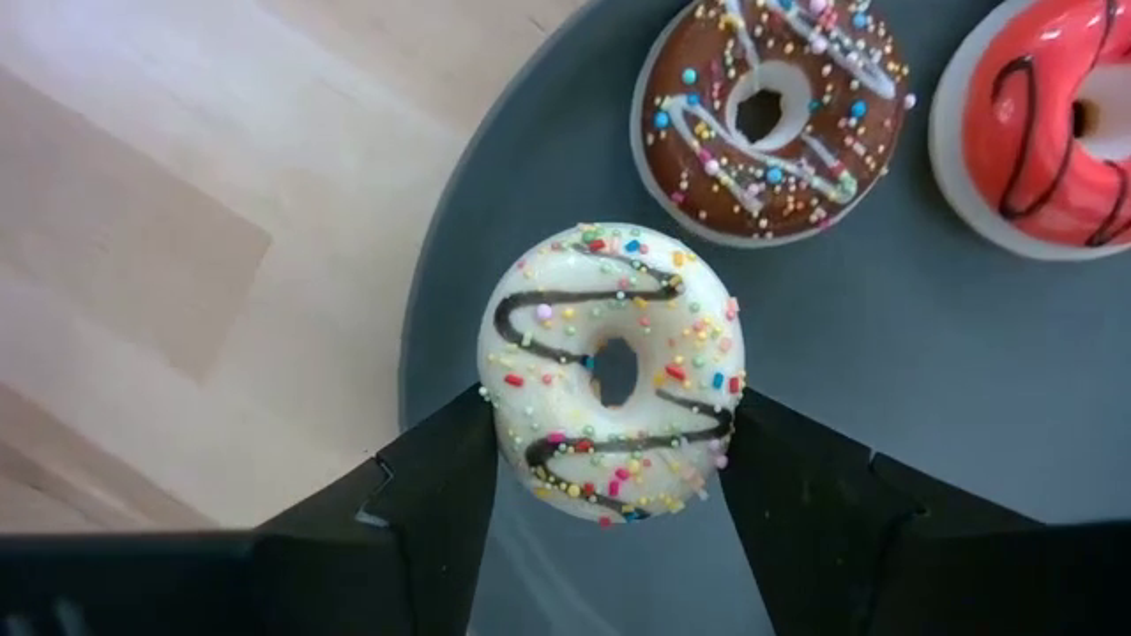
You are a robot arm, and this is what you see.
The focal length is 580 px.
**Which way should the camera turn, right or left, for the grey plate at column 941, row 343 to still be visible after whatever is at the centre of the current view has left the frame?**
Right.

**If x runs from the photo's left edge rightward, is the cream donut at column 610, row 281's x minus the red donut at column 1047, row 168's x negative?**
Yes.

**Using column numbers that increase to the right, is the column of the cream donut at column 610, row 281 the smaller number compared with the red donut at column 1047, row 168?**
Yes.

**Reading the image line by line, starting at the top like a page of text, which of the red donut at column 1047, row 168 or the cream donut at column 610, row 281 comes earlier?**
The red donut.

